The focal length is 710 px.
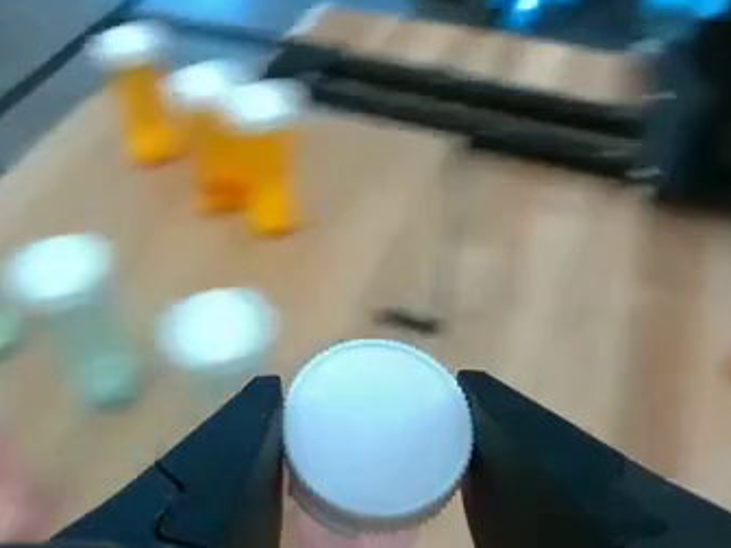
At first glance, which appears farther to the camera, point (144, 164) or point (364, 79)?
point (364, 79)

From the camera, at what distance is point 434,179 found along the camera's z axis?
0.327m

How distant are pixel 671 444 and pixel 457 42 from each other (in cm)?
44.5

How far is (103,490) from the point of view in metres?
0.217

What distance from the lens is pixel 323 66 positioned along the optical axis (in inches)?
25.02

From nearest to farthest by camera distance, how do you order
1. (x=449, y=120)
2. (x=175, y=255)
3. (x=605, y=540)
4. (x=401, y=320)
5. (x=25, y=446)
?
1. (x=605, y=540)
2. (x=25, y=446)
3. (x=175, y=255)
4. (x=401, y=320)
5. (x=449, y=120)

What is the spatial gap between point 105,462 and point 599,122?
1.603 ft

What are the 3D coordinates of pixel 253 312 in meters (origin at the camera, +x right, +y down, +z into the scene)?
(-0.031, 0.010, 0.191)

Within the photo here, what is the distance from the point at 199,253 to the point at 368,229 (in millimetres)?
73

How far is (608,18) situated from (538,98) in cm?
179.8

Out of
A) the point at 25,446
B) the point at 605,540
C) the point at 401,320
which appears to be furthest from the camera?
the point at 401,320

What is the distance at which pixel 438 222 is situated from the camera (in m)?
0.523

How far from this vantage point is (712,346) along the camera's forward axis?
0.452 meters

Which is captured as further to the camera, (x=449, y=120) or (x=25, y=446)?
(x=449, y=120)

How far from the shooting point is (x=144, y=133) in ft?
1.038

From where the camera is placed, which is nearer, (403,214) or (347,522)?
(347,522)

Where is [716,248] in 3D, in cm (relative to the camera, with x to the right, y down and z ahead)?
(24.2, -1.7, 51.1)

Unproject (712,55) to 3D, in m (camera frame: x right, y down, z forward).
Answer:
(0.230, -0.146, 0.492)

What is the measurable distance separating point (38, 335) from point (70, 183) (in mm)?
91

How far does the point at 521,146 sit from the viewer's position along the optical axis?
0.572 m

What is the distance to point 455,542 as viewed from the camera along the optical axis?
36.0cm

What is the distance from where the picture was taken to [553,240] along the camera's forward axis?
1.682 feet
